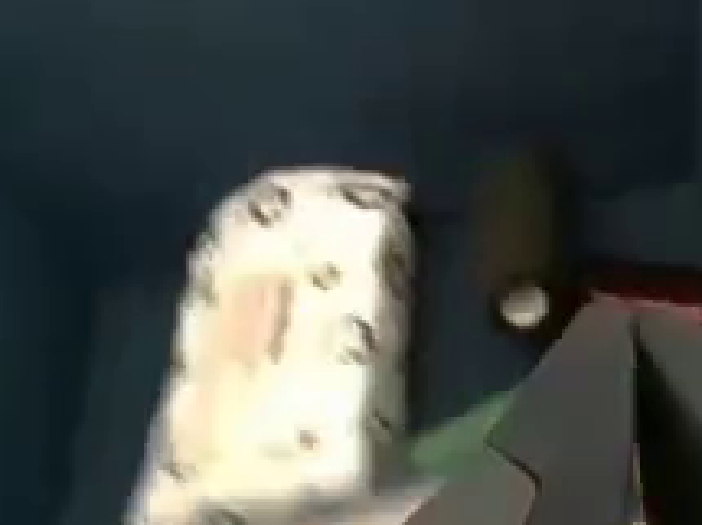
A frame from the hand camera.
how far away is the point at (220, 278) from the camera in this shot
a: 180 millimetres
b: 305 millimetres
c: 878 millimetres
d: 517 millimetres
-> d: 517 millimetres
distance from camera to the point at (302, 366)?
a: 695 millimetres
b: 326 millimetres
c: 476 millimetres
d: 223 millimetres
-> c: 476 millimetres
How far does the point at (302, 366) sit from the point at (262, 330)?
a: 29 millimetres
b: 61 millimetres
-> a: 29 millimetres
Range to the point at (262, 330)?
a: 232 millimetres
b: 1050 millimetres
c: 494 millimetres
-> c: 494 millimetres
